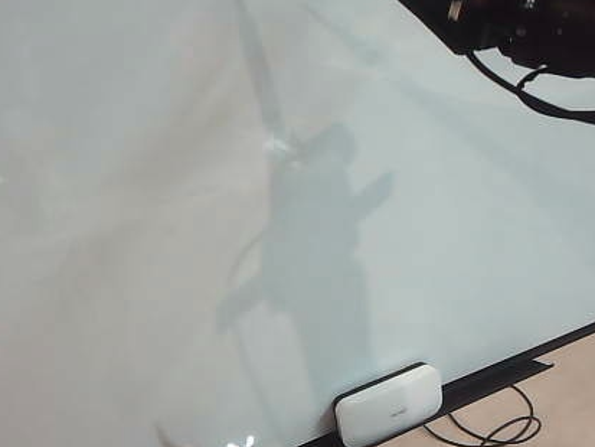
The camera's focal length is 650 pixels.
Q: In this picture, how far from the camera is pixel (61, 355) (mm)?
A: 586 mm
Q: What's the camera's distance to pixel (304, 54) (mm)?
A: 587 mm
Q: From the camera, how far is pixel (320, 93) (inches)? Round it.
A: 24 in
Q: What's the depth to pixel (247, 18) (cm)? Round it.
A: 56 cm
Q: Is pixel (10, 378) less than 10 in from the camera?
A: no
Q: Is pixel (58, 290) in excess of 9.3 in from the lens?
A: yes
